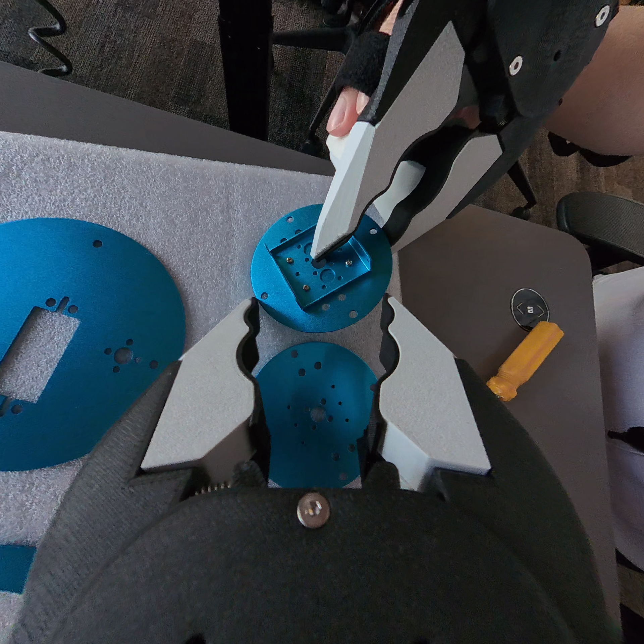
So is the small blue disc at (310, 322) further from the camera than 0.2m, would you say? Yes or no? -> no
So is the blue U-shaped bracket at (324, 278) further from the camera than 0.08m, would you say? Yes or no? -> yes
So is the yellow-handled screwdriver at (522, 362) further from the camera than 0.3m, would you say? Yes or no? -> no
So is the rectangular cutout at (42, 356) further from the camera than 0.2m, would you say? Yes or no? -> no
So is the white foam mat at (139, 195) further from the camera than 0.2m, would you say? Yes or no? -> no
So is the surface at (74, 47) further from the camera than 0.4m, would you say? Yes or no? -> yes
